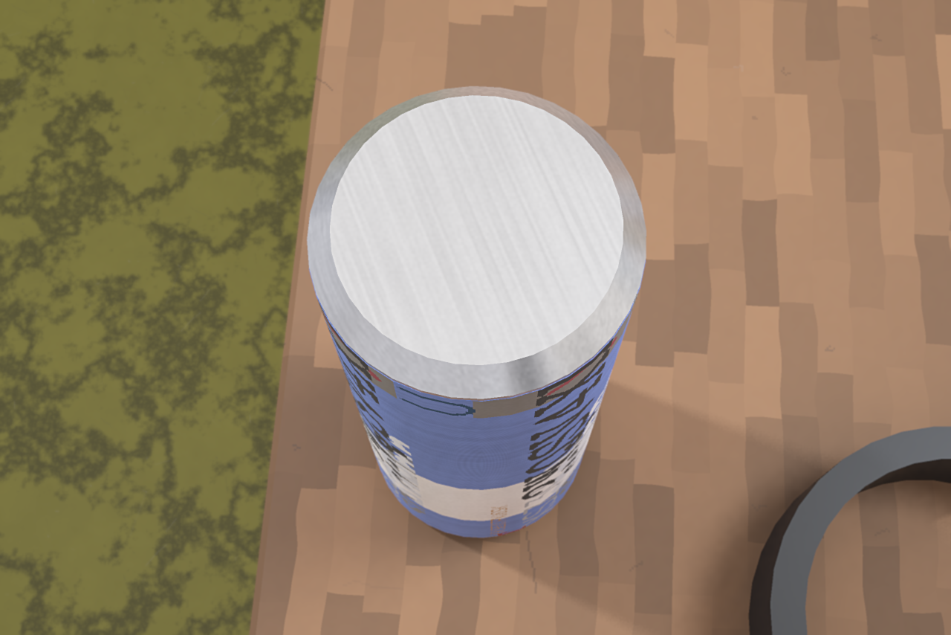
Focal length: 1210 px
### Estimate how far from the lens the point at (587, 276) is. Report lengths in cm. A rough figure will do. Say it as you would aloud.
Eighteen centimetres.

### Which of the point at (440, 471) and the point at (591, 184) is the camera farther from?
The point at (440, 471).

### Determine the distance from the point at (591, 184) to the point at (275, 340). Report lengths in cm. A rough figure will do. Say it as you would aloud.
Ninety-two centimetres.

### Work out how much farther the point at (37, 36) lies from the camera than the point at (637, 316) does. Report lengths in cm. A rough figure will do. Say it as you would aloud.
Eighty-six centimetres.

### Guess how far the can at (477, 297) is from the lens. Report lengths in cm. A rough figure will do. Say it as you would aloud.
Eighteen centimetres.

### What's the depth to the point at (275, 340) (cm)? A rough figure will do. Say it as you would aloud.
One hundred eight centimetres.

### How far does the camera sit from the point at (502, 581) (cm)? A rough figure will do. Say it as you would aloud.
Thirty centimetres.

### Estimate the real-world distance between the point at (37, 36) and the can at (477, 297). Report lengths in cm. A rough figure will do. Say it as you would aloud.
One hundred thirteen centimetres.

